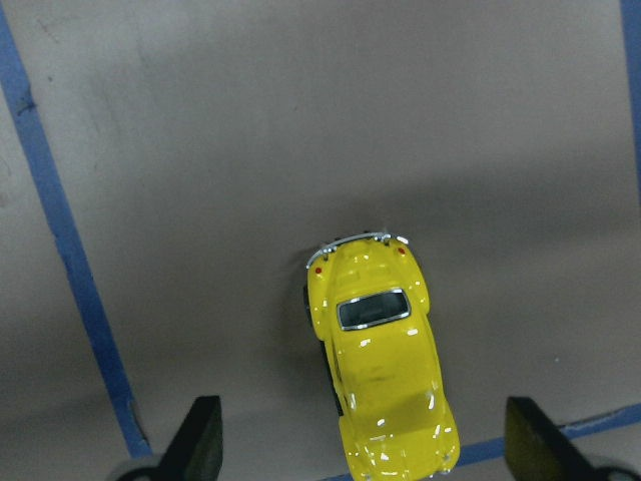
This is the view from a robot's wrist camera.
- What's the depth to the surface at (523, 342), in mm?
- About 203 millimetres.
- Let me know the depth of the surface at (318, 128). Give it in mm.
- About 181 millimetres.
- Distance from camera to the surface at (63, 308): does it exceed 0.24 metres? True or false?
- False.
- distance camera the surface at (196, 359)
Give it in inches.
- About 7.8 inches.
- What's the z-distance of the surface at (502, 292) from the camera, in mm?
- About 198 millimetres.
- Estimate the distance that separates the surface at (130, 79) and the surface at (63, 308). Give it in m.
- About 0.097 metres.
